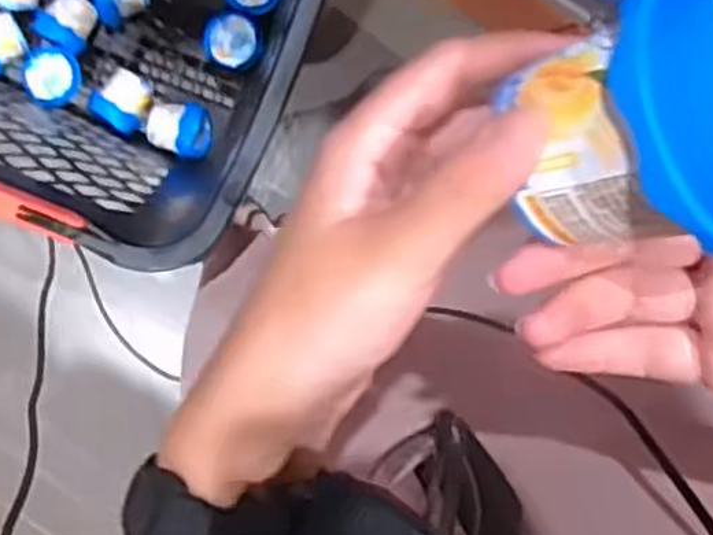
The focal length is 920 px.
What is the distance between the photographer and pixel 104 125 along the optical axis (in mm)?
1125

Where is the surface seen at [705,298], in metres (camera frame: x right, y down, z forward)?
(0.101, 0.008, 0.291)

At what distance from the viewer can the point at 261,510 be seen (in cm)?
26.3

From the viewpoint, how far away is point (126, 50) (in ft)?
3.816

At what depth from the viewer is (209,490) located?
10.57 inches

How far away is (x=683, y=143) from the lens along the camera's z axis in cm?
21.5

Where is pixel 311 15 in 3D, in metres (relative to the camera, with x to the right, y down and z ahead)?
(-0.038, -0.203, 0.730)

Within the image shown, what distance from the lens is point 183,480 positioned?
10.68 inches

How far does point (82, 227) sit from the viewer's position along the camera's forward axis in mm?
746

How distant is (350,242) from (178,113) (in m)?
0.892

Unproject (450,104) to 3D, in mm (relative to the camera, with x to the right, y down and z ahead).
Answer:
(26, -48, 275)

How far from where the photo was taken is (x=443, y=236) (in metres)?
0.251

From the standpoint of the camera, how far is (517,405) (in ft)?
2.017

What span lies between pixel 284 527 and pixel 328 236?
81 mm
